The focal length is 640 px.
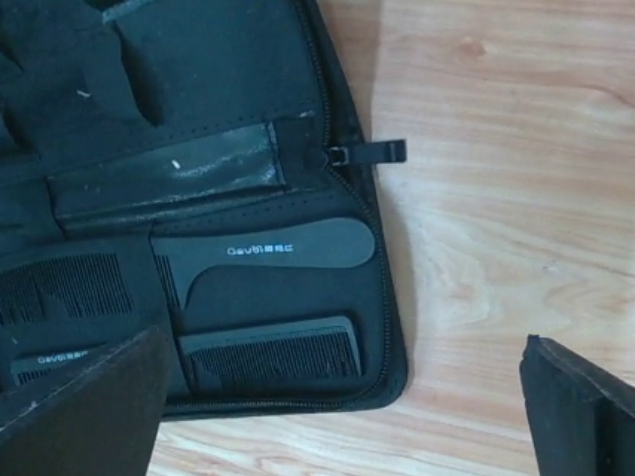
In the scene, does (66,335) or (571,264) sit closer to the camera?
(571,264)

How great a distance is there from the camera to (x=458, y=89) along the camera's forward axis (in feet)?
0.762

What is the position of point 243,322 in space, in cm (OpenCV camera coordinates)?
(-3.1, 3.6, 27.1)

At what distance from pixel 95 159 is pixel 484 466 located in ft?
0.679

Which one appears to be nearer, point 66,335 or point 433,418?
point 433,418

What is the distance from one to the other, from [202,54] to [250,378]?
0.132 meters

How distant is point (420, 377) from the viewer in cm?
25.4

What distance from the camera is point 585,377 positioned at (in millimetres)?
103

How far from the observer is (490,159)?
231 millimetres

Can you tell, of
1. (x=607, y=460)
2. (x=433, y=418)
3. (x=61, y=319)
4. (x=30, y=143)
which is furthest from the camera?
(x=61, y=319)

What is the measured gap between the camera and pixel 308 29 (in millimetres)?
228

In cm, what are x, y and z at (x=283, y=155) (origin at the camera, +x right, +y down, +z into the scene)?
(-1.2, -3.2, 25.0)

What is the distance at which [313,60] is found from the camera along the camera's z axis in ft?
0.759

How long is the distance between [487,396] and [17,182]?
0.746ft

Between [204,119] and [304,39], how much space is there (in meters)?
0.054

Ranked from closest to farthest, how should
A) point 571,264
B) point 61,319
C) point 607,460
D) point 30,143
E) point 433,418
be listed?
point 607,460 → point 571,264 → point 433,418 → point 30,143 → point 61,319

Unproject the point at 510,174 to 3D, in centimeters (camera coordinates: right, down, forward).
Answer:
(7.1, -2.3, 22.9)

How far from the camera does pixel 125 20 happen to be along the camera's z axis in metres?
0.238

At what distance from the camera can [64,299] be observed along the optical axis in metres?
0.305

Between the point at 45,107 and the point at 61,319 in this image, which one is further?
the point at 61,319

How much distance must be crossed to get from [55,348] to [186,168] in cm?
11.8

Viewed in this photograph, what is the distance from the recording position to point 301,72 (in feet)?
0.766

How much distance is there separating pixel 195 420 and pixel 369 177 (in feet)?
0.448
